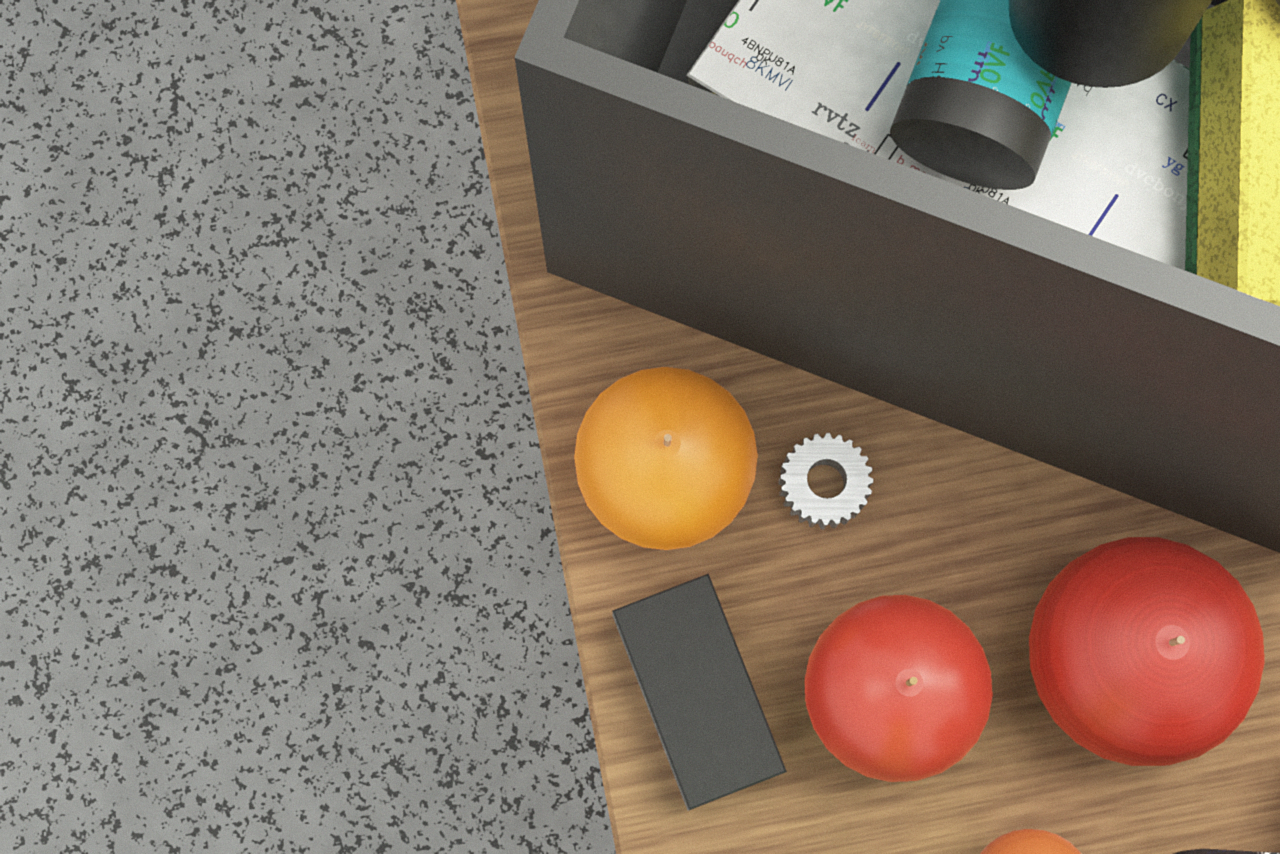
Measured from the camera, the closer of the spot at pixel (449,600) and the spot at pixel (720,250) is the spot at pixel (720,250).
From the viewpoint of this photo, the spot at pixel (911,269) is 59 cm away.
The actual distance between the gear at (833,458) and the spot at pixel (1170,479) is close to 12 cm.
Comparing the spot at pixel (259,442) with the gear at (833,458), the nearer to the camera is the gear at (833,458).
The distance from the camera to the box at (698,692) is 71 cm.
